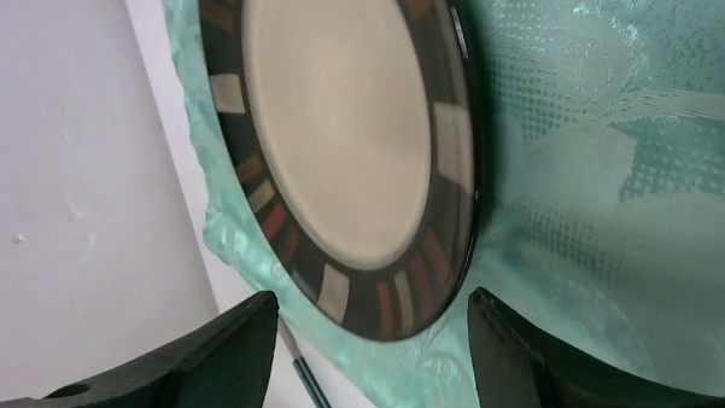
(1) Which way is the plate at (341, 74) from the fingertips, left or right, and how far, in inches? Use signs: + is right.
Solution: -0.6
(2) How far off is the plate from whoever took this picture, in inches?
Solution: 8.3
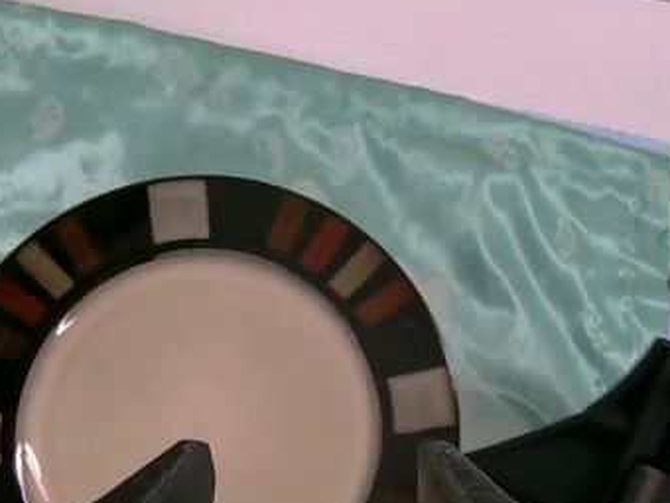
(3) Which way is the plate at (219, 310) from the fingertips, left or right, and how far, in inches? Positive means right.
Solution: -2.3
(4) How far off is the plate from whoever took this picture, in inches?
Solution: 16.1
